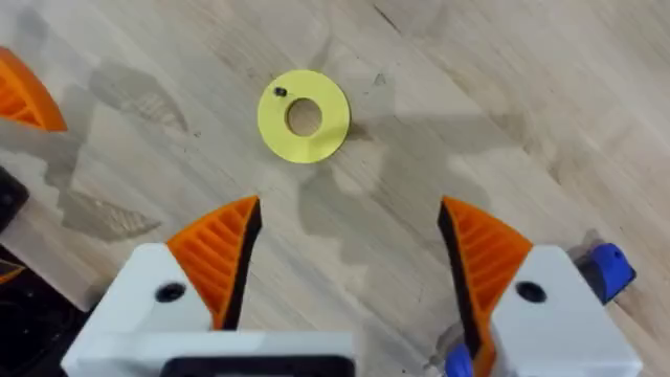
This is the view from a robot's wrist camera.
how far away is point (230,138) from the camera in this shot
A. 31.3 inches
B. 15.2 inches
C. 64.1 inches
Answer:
B
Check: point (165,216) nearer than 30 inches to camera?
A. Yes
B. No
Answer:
A
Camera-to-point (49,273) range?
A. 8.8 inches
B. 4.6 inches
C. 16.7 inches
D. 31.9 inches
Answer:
C
